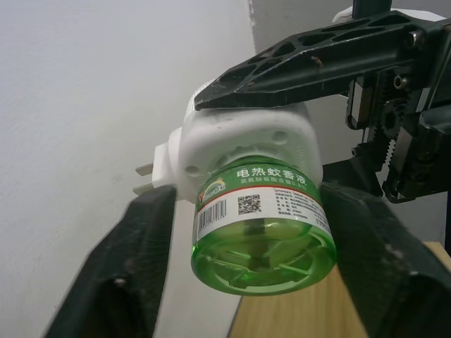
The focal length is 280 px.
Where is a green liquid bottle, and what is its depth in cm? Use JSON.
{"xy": [263, 242], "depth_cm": 7.3}
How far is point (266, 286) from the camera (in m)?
0.09
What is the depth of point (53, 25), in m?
0.17
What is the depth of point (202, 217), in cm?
8.0
